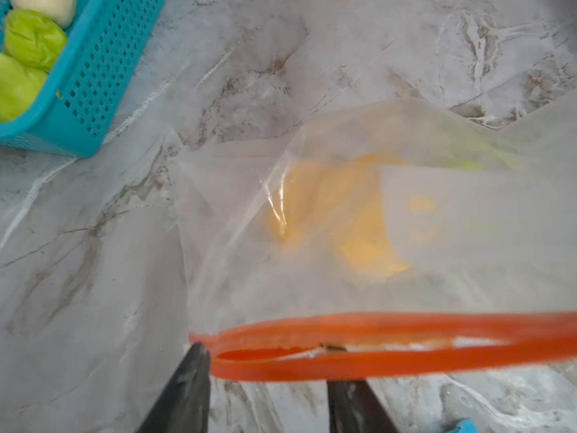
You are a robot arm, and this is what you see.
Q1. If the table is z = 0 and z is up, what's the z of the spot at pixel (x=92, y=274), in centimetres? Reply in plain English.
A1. Its height is 0 cm.

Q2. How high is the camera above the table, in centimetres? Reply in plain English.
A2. It's 28 cm up.

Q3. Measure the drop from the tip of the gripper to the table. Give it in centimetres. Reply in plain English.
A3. The drop is 17 cm.

